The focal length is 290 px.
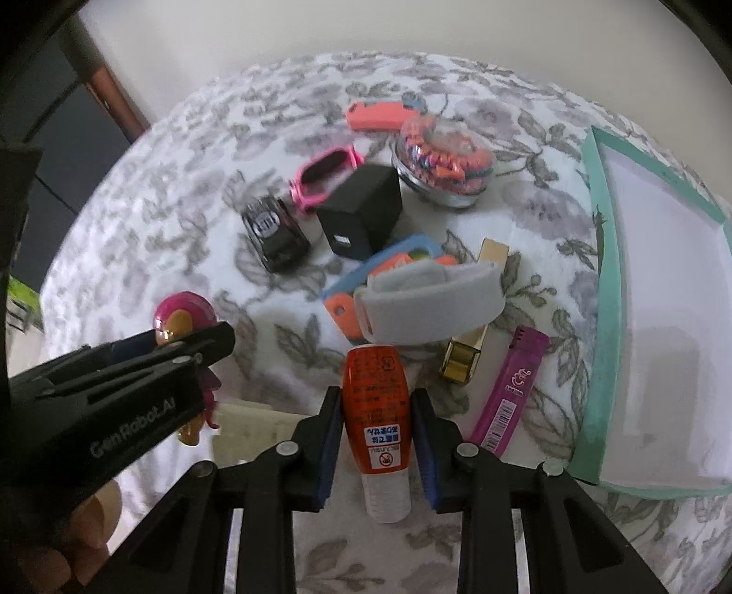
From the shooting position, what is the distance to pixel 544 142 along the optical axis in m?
0.21

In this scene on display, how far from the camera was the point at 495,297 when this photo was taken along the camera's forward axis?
0.09 meters

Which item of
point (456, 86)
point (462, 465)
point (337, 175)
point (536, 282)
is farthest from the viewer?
point (456, 86)

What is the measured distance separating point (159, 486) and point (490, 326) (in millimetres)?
253

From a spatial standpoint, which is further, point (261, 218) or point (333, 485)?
point (261, 218)

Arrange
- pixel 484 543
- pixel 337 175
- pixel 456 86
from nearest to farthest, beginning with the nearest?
pixel 484 543
pixel 337 175
pixel 456 86

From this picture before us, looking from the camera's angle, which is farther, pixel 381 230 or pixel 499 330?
pixel 381 230

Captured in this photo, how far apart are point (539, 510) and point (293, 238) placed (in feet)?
0.58

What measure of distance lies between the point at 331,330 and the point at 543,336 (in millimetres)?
120

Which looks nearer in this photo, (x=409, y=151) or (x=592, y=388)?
(x=592, y=388)

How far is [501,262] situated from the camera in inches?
5.61

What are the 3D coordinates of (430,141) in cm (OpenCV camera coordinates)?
(4.0, -10.0, 16.0)

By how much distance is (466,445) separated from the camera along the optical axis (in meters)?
0.07

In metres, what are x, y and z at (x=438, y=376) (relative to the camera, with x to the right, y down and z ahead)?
(0.038, 0.041, 0.142)

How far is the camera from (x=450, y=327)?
9.1 cm

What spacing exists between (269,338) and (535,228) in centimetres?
19.0

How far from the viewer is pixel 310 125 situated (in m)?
0.26

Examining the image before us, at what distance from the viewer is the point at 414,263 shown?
117 mm

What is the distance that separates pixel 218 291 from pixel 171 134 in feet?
1.44

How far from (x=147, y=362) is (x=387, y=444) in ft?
0.32

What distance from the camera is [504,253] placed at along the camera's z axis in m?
0.14

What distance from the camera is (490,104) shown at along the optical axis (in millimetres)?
241

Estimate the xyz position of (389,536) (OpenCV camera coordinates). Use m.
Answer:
(0.012, 0.123, 0.109)
